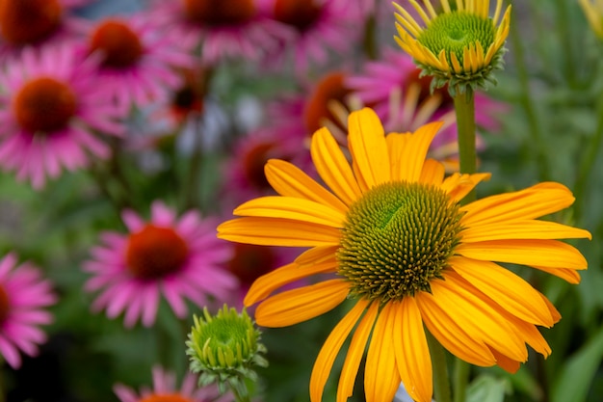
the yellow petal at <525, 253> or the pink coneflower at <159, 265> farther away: pink coneflower
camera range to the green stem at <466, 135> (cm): 37.4
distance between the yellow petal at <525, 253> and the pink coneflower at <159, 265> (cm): 27.7
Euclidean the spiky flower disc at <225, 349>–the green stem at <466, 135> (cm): 10.0
